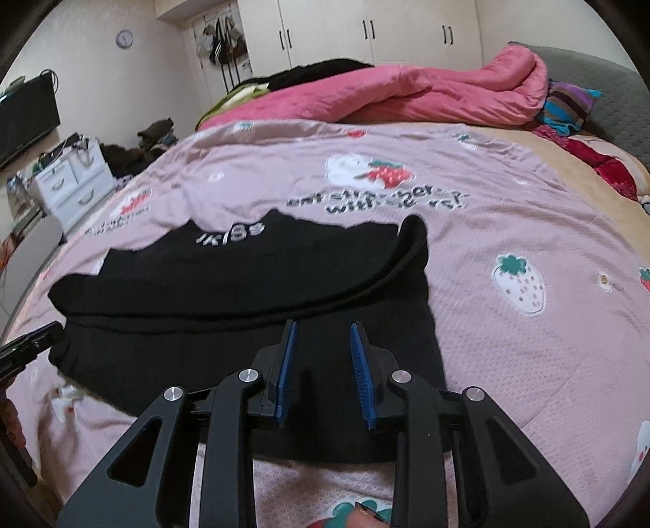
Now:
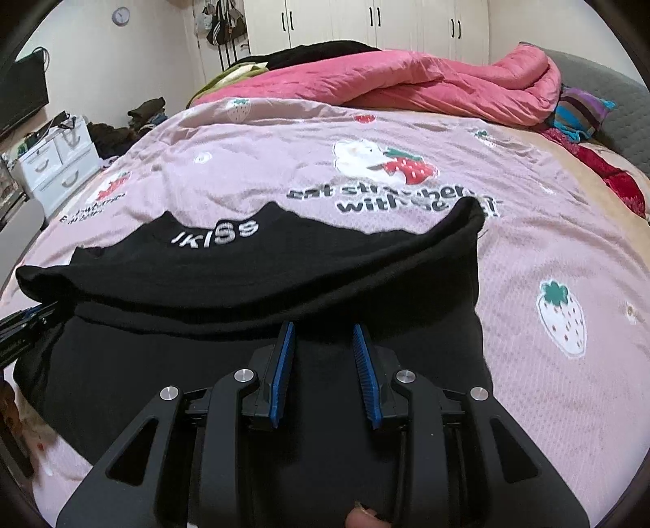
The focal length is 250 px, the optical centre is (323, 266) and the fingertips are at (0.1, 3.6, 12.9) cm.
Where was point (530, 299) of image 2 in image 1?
[485, 269]
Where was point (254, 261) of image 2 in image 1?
[260, 258]
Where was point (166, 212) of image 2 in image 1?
[189, 220]
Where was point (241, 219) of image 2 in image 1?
[251, 222]
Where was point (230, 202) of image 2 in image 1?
[241, 211]
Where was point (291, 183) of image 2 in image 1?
[290, 194]
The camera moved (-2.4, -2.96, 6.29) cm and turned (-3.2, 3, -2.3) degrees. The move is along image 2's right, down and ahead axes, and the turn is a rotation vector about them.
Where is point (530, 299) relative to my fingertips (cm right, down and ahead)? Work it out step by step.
Match in image 1: (485, 269)
Lens distortion: too large to triangulate
Depth by eye ≈ 15.1 cm
Right of the camera ≈ 17.0 cm
Down from the camera ≈ 2.7 cm
Offset = (right, down, depth) − fingertips = (17.0, 2.7, 15.1) − (0.1, 3.6, 12.9) = (16.9, -0.9, 2.2) cm
Would closing now pinch that exact spot? no
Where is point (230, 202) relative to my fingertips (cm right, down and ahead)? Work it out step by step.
Match in image 1: (241, 211)
Lens distortion: too large to triangulate
Depth by eye ≈ 27.3 cm
Right of the camera ≈ -10.9 cm
Down from the camera ≈ -7.6 cm
Offset = (right, down, depth) − fingertips = (-10.9, -7.6, 27.3) − (0.1, 3.6, 12.9) = (-11.0, -11.2, 14.4) cm
Would closing now pinch that exact spot? no
